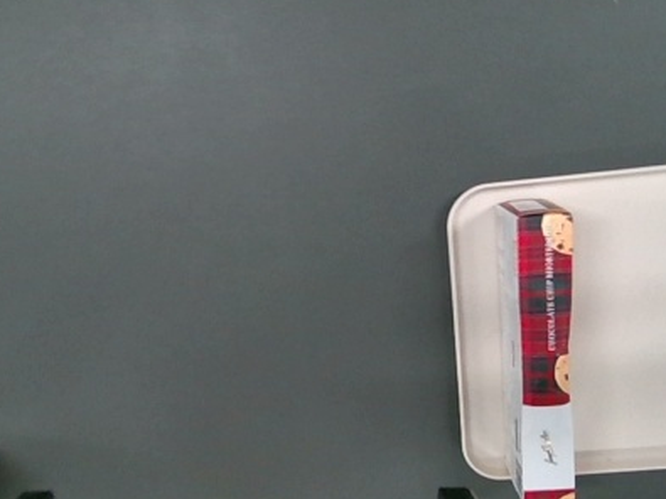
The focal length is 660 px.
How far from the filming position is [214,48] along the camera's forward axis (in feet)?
1.786

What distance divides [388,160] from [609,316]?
9.05 inches

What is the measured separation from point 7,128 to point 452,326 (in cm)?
42.5

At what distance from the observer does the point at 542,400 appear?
489 mm

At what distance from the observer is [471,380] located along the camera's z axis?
1.897 ft

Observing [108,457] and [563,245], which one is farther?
[108,457]

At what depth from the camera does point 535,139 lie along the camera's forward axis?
0.550 meters

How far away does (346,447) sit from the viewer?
59.4 centimetres

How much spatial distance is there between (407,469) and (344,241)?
21.8 centimetres

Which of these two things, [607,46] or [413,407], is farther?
[413,407]

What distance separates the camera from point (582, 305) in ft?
1.862

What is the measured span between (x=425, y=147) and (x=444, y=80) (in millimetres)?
55

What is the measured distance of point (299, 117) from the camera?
0.551 metres

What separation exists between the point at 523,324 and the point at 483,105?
184 mm

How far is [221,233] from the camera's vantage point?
56.8cm

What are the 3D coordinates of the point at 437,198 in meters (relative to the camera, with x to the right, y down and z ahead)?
(0.087, -0.043, 0.559)

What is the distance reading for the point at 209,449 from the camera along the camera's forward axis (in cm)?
59.8

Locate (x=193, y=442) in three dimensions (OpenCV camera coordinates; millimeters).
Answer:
(-131, 181, 598)

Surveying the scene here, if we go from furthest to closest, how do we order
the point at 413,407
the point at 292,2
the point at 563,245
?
the point at 413,407 > the point at 292,2 > the point at 563,245

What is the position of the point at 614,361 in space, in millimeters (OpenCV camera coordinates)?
(242, 97, 574)

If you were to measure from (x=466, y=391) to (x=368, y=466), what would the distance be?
0.113 metres

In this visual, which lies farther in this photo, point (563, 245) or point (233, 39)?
point (233, 39)

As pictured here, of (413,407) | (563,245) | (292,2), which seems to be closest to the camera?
(563,245)
